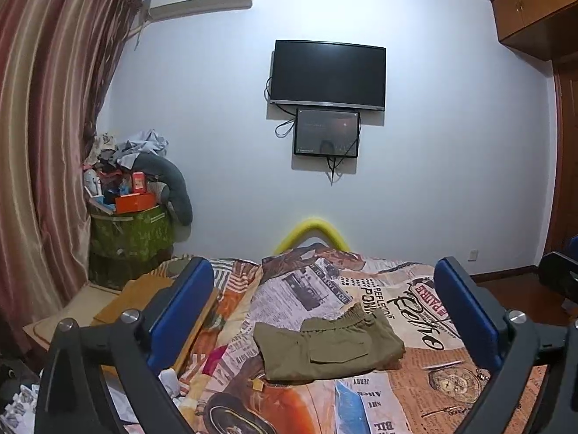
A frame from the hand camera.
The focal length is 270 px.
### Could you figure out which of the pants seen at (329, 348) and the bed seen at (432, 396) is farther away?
the pants

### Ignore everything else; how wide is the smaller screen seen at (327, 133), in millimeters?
about 386mm

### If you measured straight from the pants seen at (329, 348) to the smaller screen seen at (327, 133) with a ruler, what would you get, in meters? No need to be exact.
about 1.31m

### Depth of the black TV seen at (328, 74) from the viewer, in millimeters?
about 1593mm

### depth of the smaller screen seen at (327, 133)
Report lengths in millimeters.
about 1626mm

